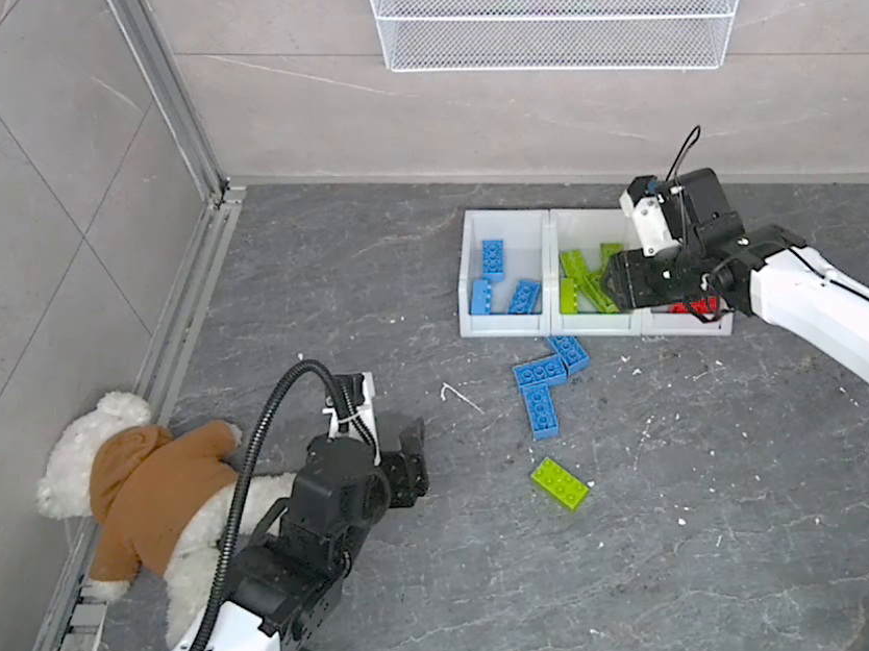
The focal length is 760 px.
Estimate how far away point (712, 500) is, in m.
0.899
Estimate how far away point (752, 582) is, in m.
0.843
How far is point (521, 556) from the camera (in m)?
0.860
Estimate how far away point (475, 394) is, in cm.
99.0
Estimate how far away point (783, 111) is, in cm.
117.5
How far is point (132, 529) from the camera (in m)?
0.802
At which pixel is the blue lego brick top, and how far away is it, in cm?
(574, 354), 100.5 cm
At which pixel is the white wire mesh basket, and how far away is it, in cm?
(670, 10), 90.0 cm
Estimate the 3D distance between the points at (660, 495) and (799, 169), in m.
0.628
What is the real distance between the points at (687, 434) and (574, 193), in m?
0.436
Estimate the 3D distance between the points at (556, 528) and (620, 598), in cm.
10.2
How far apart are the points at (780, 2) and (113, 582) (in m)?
1.067
